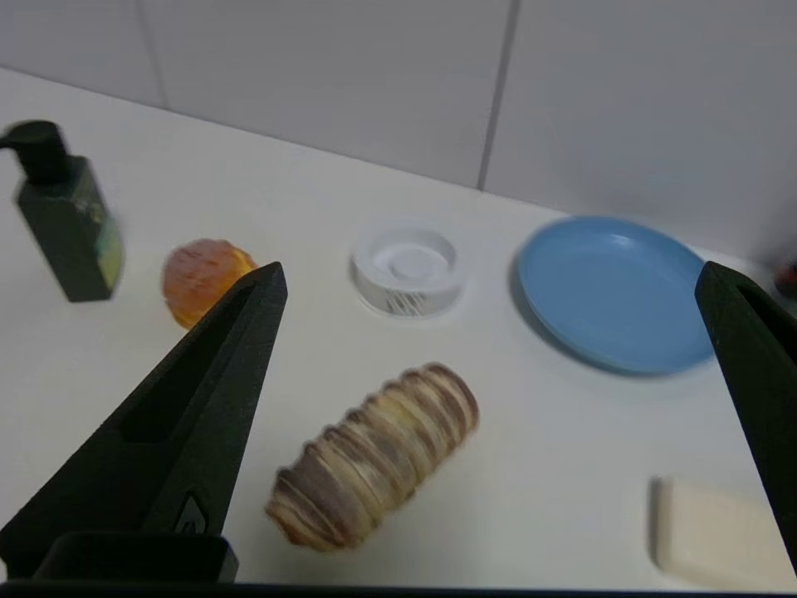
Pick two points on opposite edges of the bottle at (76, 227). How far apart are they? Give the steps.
Real span ~ 13.5 cm
Opposite edges: (16, 123), (112, 290)
Span in the image = sqrt((112 - 16)**2 + (290 - 123)**2) = 193 px
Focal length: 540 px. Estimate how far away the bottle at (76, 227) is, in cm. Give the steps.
Depth = focal length * real span / span in the image = 540 * 13.5 / 193 = 37.8 cm
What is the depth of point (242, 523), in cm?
32.9
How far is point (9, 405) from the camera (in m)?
0.36
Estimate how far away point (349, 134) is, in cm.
61.5
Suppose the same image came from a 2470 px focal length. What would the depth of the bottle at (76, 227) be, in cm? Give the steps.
Depth = focal length * real span / span in the image = 2470 * 13.5 / 193 = 172.8 cm
